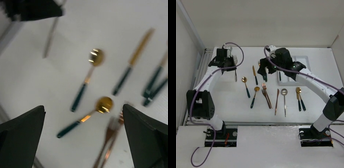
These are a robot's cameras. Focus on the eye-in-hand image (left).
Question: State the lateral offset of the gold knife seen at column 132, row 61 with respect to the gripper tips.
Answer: 11.7 centimetres right, more or less.

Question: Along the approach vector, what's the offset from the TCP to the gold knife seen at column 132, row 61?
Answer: I'd say 21.0 centimetres.

